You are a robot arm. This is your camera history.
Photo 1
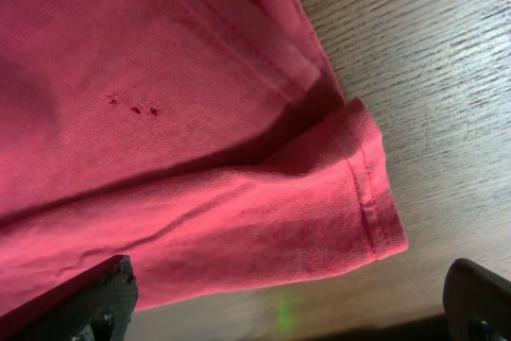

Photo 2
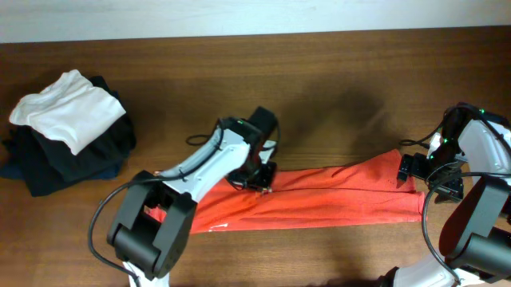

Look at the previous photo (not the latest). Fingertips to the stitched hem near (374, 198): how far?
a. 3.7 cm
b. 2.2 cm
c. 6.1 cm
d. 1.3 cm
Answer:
c. 6.1 cm
